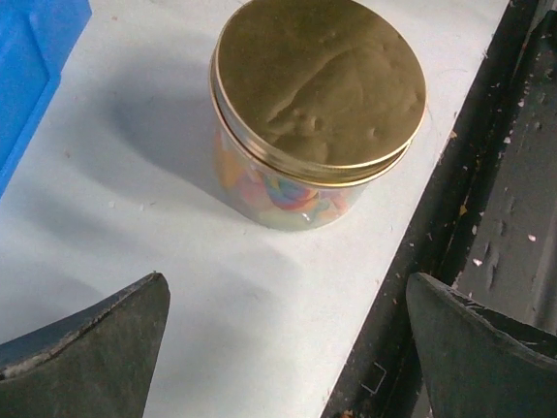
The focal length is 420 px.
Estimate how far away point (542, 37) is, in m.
0.284
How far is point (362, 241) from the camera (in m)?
0.206
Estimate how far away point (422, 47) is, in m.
0.262
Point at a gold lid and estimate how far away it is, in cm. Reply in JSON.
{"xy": [317, 80], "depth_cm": 15.4}
